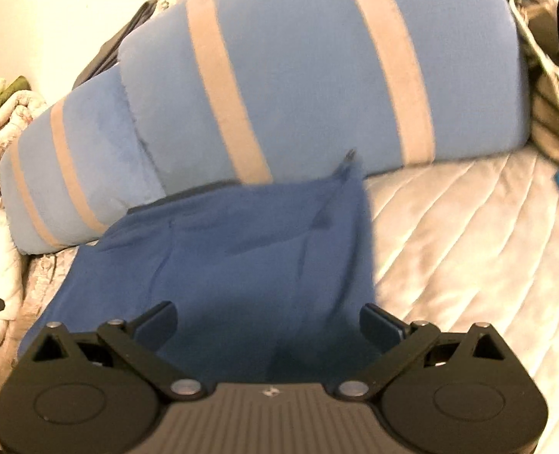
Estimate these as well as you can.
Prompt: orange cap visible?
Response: no

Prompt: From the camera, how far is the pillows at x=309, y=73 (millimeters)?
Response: 278

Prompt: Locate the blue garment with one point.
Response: x=232, y=253

